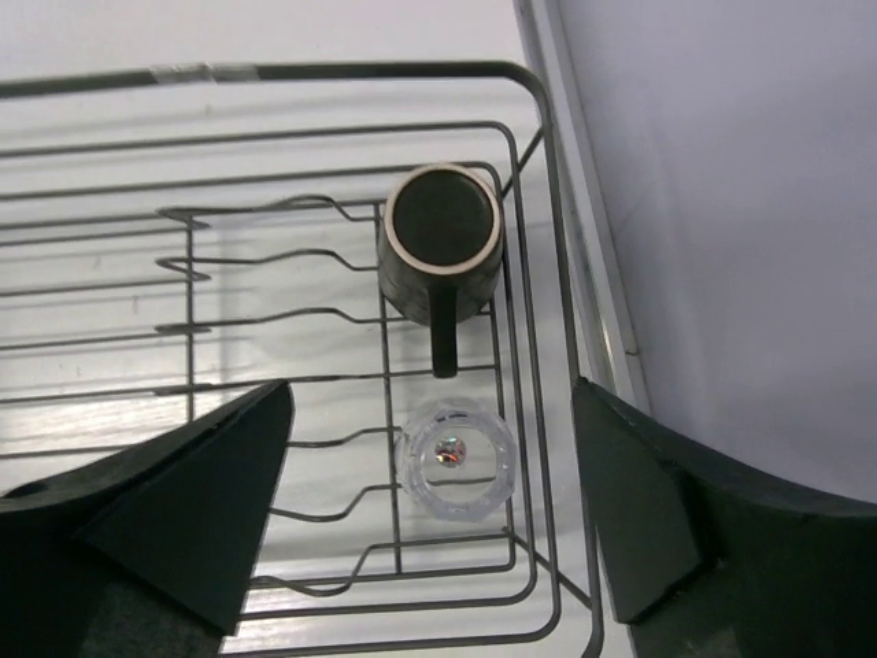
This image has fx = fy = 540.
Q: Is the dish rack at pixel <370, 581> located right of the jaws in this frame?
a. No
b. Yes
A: a.
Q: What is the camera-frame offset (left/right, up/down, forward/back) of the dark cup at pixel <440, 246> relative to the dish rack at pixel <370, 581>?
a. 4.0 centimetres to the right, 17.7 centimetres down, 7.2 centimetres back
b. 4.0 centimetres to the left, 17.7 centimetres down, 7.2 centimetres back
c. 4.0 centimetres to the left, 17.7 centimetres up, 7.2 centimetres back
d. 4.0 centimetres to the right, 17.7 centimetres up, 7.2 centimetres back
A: d.
